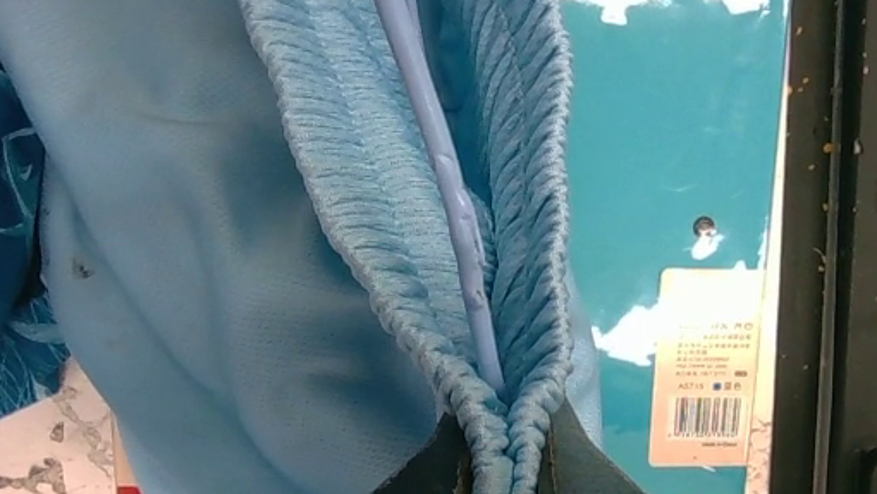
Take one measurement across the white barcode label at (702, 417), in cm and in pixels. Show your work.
Physical size ≈ 2.8 cm
Endpoints: (673, 417), (742, 417)
Size in the image = 742 − 673 = 69 px
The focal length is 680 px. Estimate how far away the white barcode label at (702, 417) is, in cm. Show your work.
Distance from the camera = focal length × physical size / size in the image = 680 × 2.8 / 69 = 27.6 cm
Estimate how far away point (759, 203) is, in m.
0.250
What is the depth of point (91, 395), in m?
0.277
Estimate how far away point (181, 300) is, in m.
0.185
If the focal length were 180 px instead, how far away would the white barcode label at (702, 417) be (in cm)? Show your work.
Distance from the camera = focal length × physical size / size in the image = 180 × 2.8 / 69 = 7.3 cm
